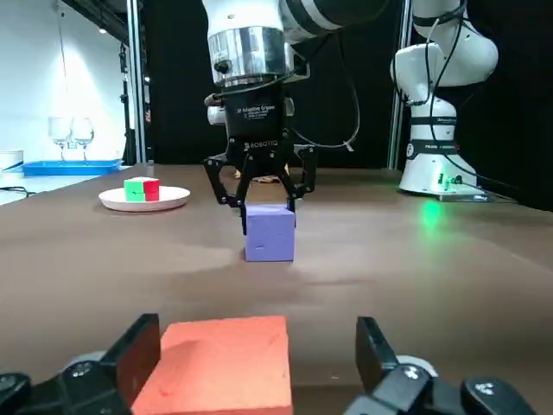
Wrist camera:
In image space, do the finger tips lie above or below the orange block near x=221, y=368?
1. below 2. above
2
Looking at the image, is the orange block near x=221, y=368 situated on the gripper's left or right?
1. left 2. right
1
